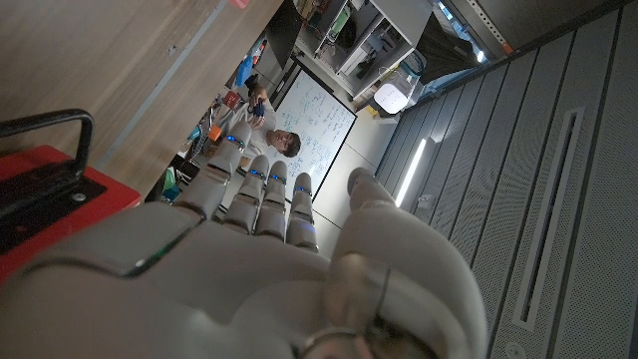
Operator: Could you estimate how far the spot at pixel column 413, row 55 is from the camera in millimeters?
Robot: ~2089 mm.
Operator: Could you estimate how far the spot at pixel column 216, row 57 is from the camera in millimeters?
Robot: ~460 mm.
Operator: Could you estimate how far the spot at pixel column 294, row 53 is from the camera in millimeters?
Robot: ~2166 mm.
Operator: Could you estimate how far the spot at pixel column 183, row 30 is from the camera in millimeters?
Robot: ~312 mm.
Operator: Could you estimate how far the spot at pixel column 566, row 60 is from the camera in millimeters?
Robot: ~1479 mm.
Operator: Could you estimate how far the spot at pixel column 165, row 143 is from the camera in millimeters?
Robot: ~465 mm.
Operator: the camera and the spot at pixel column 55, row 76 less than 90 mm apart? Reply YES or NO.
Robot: NO.
